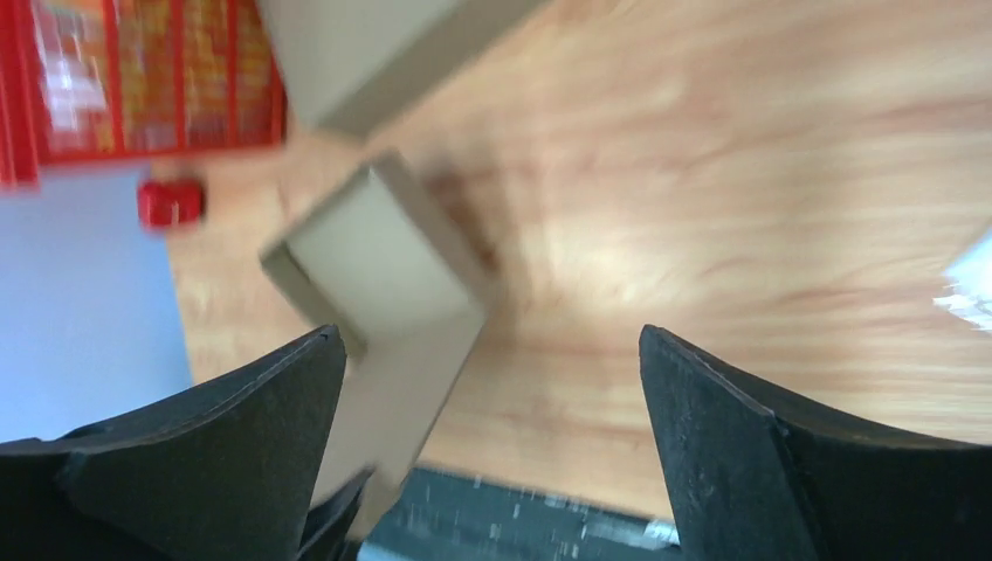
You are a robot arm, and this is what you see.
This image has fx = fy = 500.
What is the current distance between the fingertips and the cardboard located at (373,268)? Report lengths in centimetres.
approx. 29.4 centimetres
